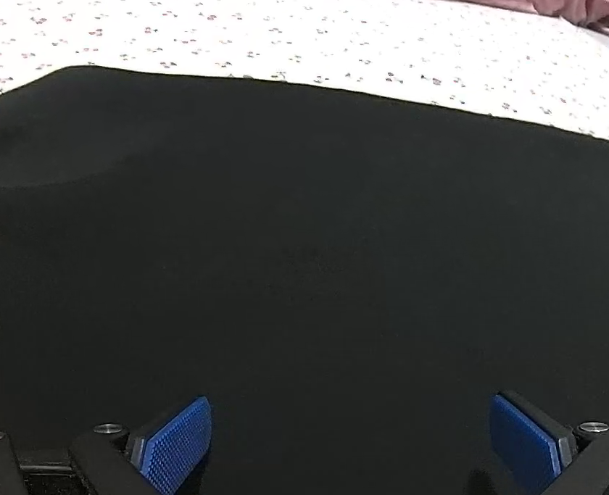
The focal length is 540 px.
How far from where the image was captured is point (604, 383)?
7.32 inches

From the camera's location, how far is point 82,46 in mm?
368

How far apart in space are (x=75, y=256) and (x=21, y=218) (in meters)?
0.033

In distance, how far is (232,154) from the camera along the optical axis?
253 millimetres

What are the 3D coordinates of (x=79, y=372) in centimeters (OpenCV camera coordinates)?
(-7.3, 3.9, 15.9)

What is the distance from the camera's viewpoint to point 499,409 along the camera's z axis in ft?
0.402

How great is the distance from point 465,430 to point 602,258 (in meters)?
0.145

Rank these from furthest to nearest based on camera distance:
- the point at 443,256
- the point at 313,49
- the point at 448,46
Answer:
1. the point at 448,46
2. the point at 313,49
3. the point at 443,256

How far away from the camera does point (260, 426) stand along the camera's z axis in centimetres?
15.4

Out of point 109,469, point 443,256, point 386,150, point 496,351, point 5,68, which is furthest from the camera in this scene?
point 5,68

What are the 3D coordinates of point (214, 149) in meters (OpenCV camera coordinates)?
(-0.044, -0.047, 0.254)

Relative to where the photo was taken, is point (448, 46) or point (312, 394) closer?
point (312, 394)

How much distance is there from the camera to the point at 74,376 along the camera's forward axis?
15.8 centimetres

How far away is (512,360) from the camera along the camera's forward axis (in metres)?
0.189

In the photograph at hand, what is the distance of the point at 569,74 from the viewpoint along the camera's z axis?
1.835ft

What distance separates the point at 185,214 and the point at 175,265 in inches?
1.13

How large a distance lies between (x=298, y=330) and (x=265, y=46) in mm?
298

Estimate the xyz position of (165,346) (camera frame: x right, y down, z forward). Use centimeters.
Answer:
(-4.6, 3.2, 17.3)

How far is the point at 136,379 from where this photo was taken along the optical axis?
161mm

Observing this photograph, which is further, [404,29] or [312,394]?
[404,29]

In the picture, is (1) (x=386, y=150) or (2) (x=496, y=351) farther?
(1) (x=386, y=150)

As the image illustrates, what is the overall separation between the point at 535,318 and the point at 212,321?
0.131 meters
